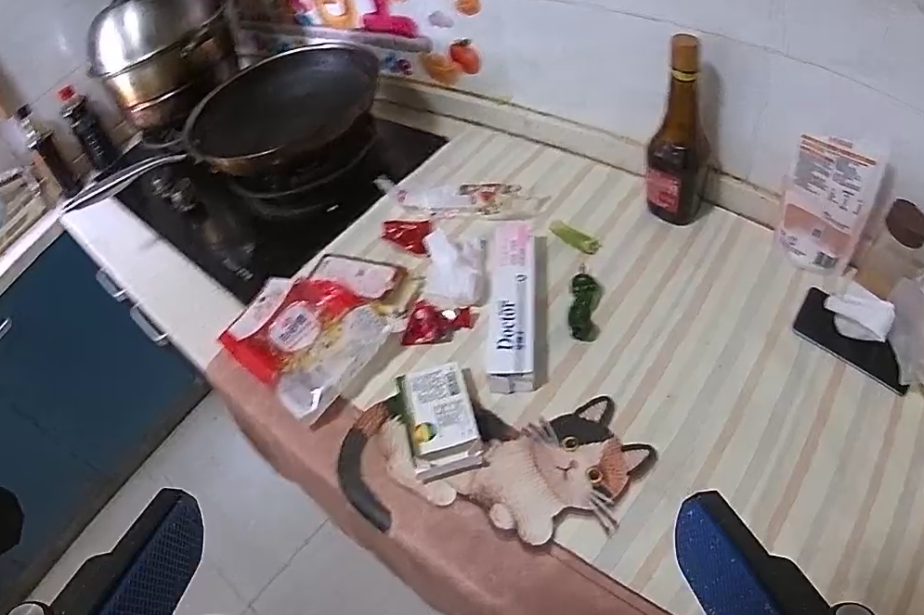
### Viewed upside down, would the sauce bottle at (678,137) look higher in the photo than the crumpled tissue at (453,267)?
No

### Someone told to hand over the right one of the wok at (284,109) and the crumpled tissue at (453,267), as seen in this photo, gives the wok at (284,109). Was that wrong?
Yes

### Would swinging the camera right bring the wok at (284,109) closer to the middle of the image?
No

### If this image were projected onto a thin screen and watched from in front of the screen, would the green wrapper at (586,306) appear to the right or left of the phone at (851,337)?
Left

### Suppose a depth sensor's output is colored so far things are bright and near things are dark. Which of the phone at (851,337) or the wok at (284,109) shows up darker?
The phone

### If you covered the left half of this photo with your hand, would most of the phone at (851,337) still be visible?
Yes

